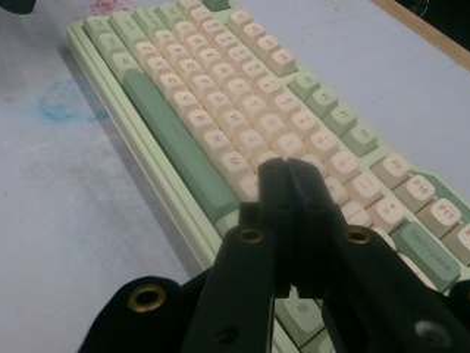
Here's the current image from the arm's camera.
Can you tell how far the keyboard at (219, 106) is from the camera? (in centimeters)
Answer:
20.4 cm
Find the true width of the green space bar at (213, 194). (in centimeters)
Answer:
1.7 cm
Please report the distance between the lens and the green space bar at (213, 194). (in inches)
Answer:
6.6 in
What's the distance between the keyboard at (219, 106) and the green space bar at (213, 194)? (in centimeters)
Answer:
6.6 cm
